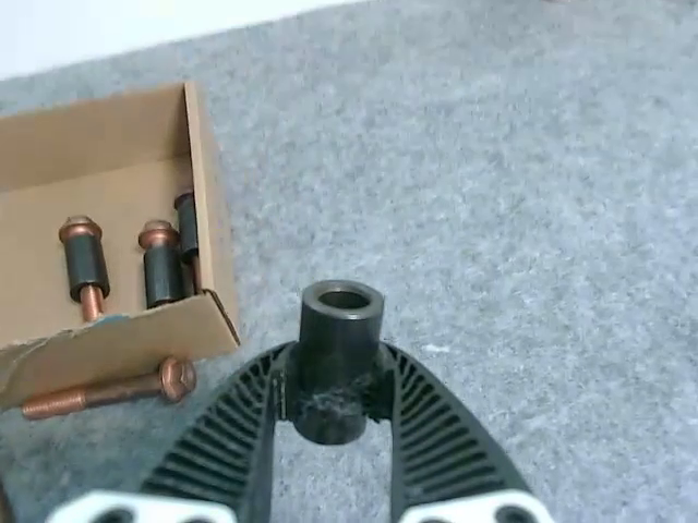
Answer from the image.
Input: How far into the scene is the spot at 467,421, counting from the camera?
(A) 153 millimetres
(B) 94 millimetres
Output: (B)
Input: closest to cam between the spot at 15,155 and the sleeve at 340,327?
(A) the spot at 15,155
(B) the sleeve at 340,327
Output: (B)
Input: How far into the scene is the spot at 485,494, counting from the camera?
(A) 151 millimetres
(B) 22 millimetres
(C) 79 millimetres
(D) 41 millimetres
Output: (C)
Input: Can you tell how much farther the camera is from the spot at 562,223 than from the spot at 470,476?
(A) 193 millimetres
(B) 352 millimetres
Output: (A)
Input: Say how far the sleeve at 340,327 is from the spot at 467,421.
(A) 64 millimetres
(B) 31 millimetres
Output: (B)
